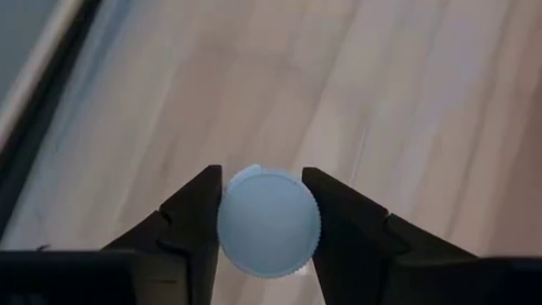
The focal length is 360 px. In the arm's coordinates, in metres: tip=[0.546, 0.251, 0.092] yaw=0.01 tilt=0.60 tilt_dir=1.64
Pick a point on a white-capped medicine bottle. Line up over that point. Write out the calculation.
White-capped medicine bottle: at (265, 223)
Spot straight below the gripper: (268, 187)
Gap right in the image ≈ -0.002 m
Gap up in the image ≈ -0.010 m
Image right, in the arm's axes = (cos(yaw), sin(yaw)) = (cos(0.01), sin(0.01)) = (1.000, 0.010)
Image up, in the arm's axes = (-sin(yaw), cos(yaw)) = (-0.010, 1.000)
Move = gap right × image right + gap up × image up = -0.002 × (1.000, 0.010) + (-0.010) × (-0.010, 1.000) = (-0.002, -0.010) m
Goal = tip + move = (0.546, 0.251) + (-0.002, -0.010) = (0.544, 0.241) m
Distance to move = √((-0.002)² + (-0.010)²) = 0.010 m
Lined up before moving (within 0.02 m)? 0.010 < 0.02, so yes
